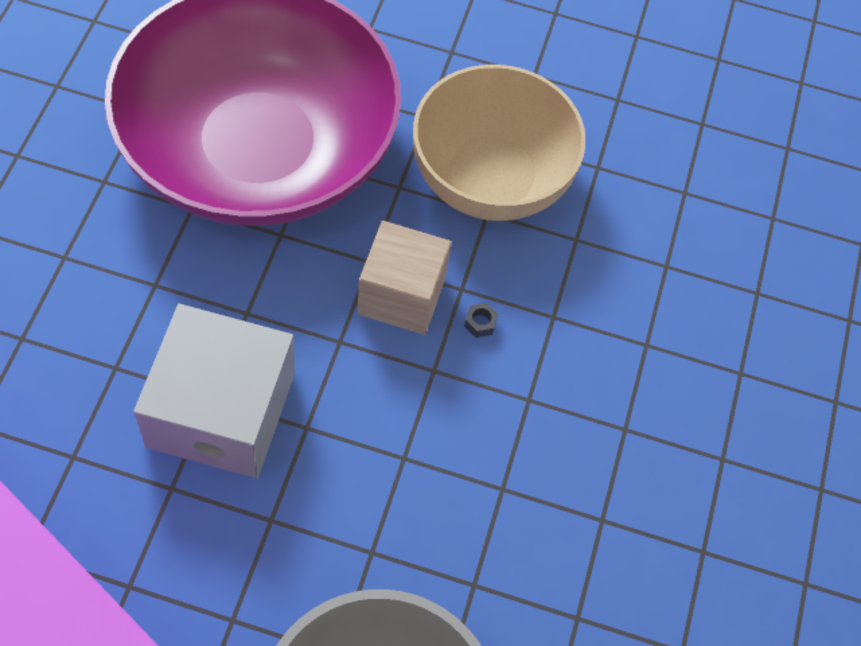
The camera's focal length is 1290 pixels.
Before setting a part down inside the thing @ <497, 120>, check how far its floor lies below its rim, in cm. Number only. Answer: 3.7
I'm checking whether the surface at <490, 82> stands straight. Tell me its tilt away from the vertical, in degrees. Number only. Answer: 11
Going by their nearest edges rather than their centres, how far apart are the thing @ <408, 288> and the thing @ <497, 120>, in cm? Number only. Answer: 2.7
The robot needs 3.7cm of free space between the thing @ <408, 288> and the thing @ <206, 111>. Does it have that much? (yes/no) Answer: No
